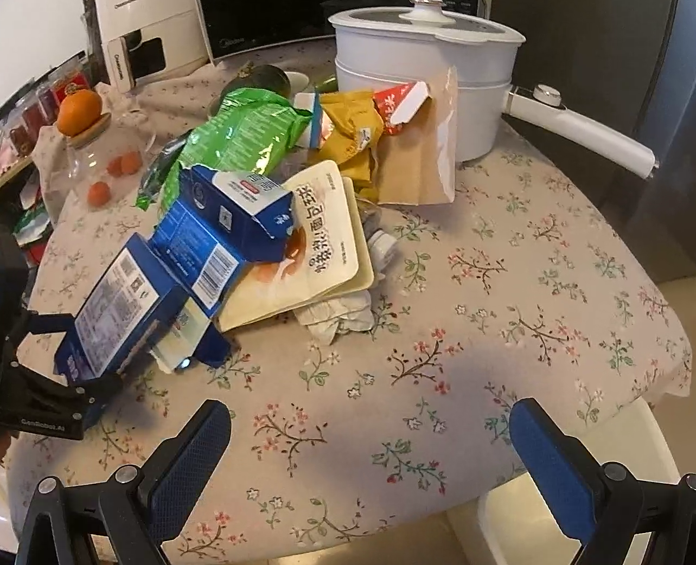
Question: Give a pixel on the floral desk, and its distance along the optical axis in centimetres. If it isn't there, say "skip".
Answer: 478,305, 26.5 centimetres

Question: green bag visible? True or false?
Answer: true

